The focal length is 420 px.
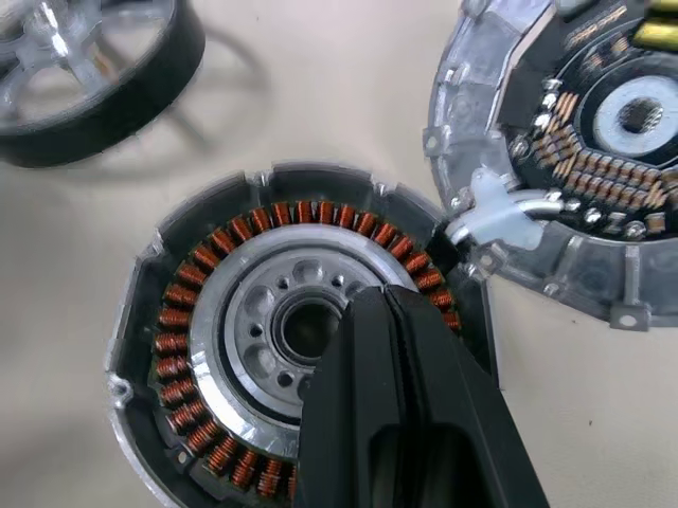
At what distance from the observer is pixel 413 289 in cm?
11.1

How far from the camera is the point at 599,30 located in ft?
0.304

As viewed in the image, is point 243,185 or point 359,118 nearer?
point 243,185

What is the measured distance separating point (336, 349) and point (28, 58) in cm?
14.1

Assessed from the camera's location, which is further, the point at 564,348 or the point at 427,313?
the point at 564,348

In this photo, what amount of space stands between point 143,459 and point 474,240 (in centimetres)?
9.2

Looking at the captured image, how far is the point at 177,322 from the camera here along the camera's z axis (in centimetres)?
10.1

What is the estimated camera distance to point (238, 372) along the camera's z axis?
97 mm

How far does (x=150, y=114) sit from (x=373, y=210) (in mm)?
71

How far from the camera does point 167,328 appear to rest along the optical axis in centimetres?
10.1

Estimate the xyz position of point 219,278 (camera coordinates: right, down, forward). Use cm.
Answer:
(-2.9, 0.7, 10.6)

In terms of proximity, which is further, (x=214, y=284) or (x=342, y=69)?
(x=342, y=69)

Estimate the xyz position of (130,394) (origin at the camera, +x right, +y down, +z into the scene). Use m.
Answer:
(-0.044, 0.031, 0.090)

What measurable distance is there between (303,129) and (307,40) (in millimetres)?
49

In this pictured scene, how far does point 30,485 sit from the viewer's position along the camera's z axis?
0.104 m

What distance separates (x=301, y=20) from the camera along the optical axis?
7.22 inches

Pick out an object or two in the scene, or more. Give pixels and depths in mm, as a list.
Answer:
- lid (572,138): 100 mm

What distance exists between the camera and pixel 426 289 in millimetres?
113
